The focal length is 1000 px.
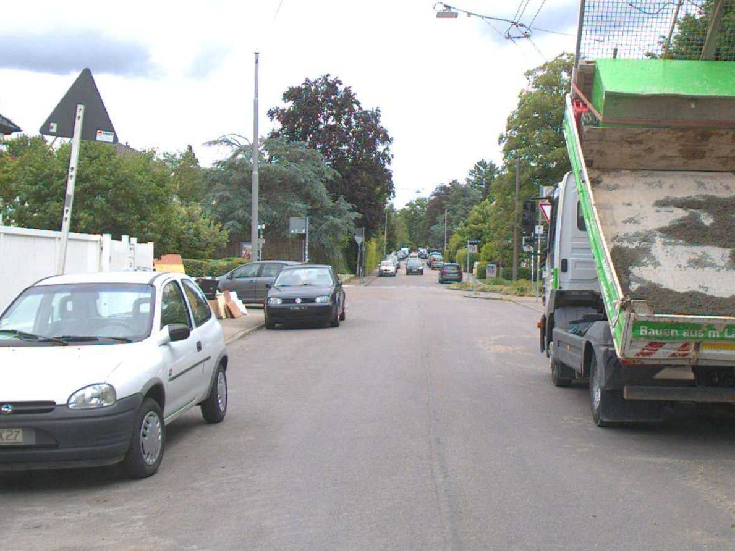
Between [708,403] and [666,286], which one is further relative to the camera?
[708,403]

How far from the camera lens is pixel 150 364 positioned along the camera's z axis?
7.43 metres

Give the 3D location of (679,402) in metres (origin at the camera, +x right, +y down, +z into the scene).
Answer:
(2.87, 1.12, 9.08)

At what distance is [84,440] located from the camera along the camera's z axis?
679cm

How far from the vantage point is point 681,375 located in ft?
27.1

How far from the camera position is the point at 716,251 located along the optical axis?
30.0 feet

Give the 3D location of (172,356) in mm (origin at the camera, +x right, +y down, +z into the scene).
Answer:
(-1525, 606, 7954)

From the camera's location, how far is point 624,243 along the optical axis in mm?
9279

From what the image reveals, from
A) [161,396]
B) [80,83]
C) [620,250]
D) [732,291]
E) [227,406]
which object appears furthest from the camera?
[80,83]

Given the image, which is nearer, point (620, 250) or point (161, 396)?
point (161, 396)

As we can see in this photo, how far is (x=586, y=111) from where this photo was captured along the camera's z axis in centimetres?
1054

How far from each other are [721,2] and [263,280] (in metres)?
22.2

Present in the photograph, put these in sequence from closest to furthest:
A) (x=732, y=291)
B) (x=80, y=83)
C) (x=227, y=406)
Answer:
(x=732, y=291) < (x=227, y=406) < (x=80, y=83)

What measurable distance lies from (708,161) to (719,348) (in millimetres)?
3142

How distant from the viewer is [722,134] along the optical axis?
33.4ft

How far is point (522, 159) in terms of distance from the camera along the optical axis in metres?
74.2

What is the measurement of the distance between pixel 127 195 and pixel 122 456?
1534cm

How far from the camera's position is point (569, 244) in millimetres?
12184

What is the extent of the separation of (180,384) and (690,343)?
160 inches

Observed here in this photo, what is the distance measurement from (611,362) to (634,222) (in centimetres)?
150

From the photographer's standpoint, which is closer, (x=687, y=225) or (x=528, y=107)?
(x=687, y=225)

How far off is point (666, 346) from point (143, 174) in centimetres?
1656

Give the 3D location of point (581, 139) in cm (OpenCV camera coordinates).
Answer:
(222, -135, 1022)
